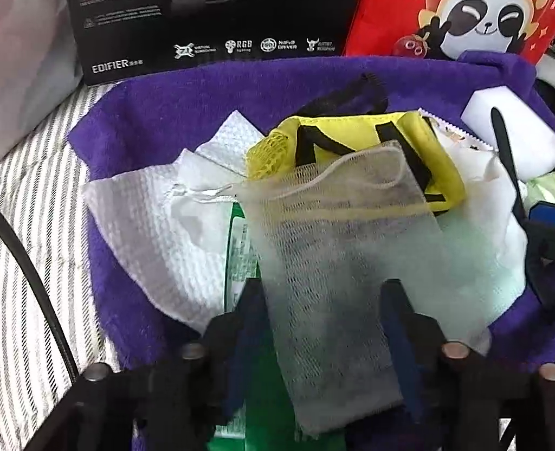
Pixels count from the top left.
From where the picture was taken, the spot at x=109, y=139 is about 14.3 cm away.
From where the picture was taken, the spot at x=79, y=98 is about 20.5 cm away.
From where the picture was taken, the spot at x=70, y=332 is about 13.3 cm away.
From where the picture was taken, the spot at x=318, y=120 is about 17.5 cm away.
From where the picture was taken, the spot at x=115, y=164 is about 13.9 cm away.
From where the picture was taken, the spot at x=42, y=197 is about 16.5 cm away.
